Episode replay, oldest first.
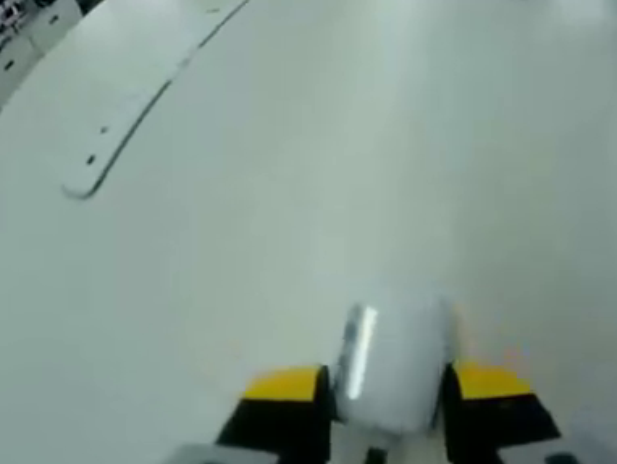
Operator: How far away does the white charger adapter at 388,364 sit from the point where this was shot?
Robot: 9 centimetres
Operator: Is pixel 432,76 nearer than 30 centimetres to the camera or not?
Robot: yes
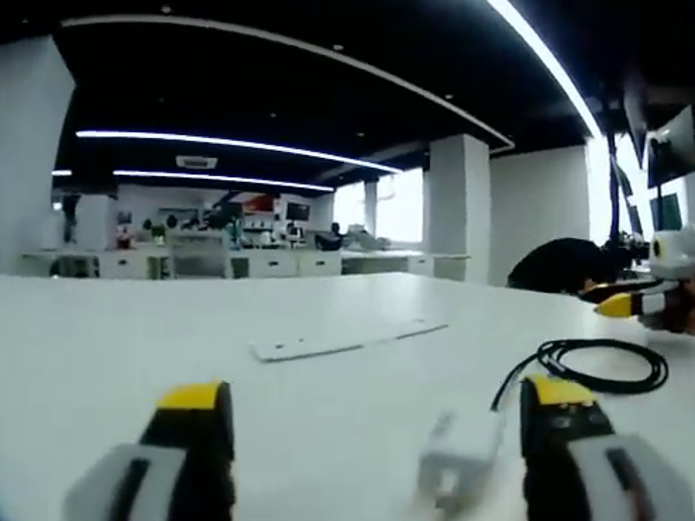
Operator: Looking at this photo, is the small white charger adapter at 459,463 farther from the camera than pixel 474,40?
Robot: no
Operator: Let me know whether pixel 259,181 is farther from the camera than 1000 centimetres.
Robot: no
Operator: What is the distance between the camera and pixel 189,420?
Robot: 7 centimetres
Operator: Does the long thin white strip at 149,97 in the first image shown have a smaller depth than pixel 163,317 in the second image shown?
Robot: yes
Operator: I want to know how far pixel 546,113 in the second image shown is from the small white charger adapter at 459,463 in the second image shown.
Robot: 466 centimetres
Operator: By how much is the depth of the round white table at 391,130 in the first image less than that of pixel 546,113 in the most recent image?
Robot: 296 centimetres
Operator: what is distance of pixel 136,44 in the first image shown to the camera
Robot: 36 centimetres
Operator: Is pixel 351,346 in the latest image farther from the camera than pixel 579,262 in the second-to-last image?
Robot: yes
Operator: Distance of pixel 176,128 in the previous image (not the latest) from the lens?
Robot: 24 centimetres
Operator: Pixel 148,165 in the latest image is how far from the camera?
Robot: 510 centimetres
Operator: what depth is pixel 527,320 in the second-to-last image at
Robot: 12 centimetres
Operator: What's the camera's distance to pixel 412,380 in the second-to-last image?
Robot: 9 centimetres
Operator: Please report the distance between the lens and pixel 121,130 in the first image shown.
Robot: 26 centimetres
